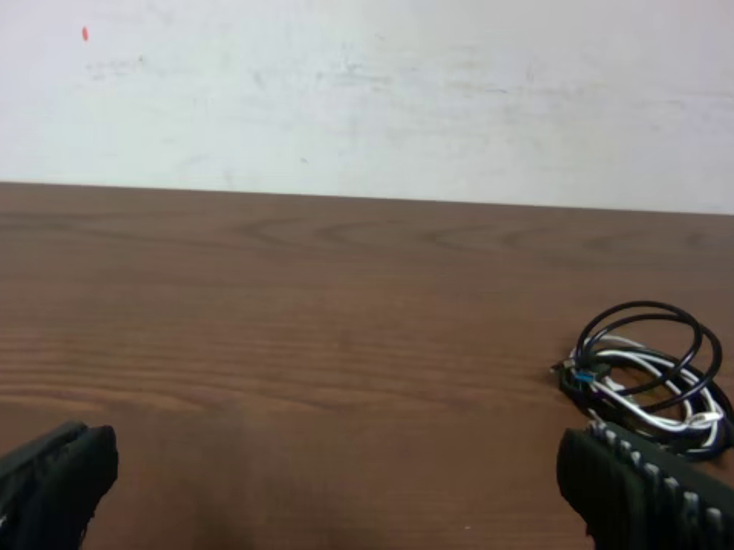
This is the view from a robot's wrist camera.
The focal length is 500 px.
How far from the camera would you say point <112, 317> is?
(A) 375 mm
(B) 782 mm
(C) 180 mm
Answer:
A
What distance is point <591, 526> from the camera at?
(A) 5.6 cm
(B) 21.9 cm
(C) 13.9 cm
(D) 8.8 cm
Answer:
D
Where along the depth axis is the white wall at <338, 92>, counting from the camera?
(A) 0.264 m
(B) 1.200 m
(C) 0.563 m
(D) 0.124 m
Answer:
C
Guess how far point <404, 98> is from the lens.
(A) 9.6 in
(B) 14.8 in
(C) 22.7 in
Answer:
C
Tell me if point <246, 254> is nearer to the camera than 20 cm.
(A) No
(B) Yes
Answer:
A
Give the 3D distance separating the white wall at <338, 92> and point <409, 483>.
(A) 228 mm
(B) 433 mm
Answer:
B
